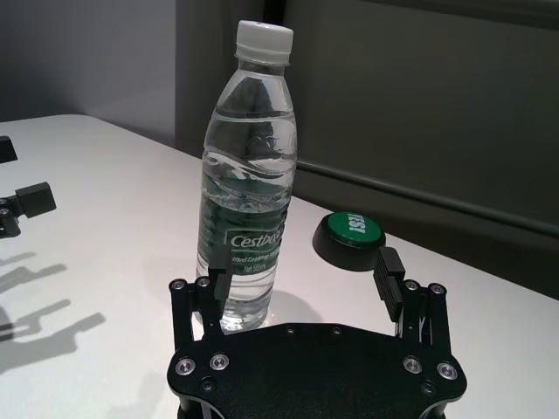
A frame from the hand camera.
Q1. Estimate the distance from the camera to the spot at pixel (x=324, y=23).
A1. 79.1 cm

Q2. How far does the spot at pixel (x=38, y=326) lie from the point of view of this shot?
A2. 25.9 cm

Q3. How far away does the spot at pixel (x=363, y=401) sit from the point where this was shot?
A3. 9.3 cm

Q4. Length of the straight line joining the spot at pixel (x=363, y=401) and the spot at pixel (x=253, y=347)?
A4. 3.5 cm

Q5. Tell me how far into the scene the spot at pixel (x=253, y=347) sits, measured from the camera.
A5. 10.7 cm

